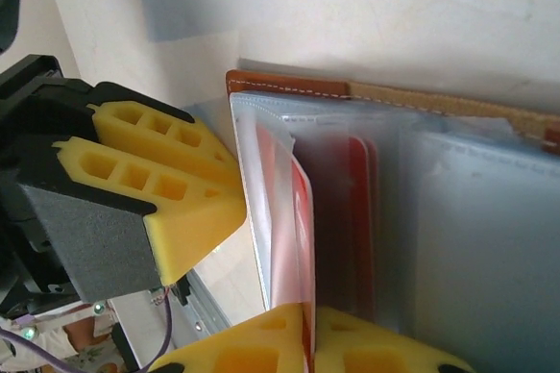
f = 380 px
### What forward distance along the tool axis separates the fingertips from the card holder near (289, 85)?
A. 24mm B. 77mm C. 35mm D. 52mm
C

